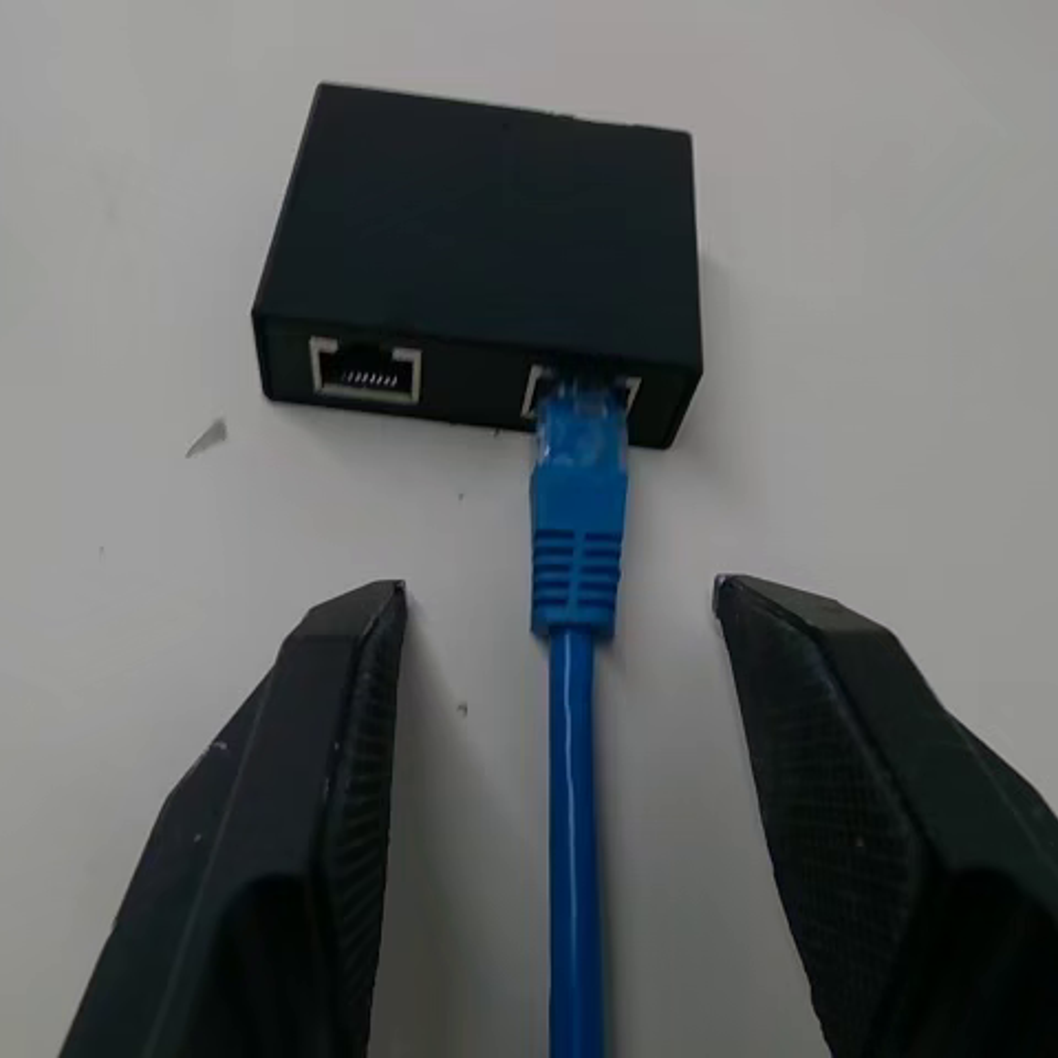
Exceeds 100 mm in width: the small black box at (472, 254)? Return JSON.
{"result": false}
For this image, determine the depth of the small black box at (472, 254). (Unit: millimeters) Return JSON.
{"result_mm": 114}
